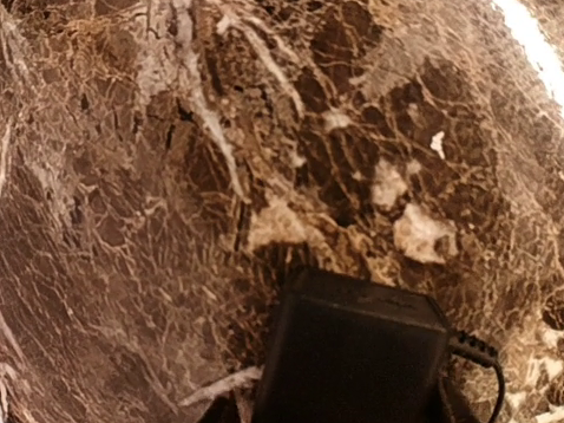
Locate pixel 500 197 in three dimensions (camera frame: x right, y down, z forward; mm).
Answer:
(54, -3, 90)

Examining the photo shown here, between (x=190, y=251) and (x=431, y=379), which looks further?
(x=190, y=251)

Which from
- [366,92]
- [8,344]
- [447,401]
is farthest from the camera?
[8,344]

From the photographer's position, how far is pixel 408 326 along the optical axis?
0.073 m

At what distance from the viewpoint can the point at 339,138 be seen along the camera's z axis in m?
0.096

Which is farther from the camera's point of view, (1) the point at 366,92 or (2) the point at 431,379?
(1) the point at 366,92

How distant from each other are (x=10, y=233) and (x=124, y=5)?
8.4 cm

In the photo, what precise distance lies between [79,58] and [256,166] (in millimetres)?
67

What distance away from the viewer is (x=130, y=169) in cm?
10.6

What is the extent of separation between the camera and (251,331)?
103 millimetres

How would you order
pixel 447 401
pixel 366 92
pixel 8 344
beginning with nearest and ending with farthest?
pixel 447 401 < pixel 366 92 < pixel 8 344

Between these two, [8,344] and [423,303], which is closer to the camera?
[423,303]

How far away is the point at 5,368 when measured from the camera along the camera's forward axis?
0.124m

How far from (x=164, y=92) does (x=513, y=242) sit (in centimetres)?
9.9

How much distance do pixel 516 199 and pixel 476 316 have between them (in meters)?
0.031

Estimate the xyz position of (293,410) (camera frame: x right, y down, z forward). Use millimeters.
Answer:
(2, 41, 78)

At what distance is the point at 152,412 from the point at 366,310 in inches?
3.16

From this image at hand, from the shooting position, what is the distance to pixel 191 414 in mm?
109

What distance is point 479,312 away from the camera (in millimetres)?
92

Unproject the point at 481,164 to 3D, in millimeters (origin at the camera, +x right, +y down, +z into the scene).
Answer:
(49, -11, 90)

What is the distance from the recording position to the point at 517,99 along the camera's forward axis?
0.087 meters

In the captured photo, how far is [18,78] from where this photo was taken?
0.113 m

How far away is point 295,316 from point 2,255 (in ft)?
0.359
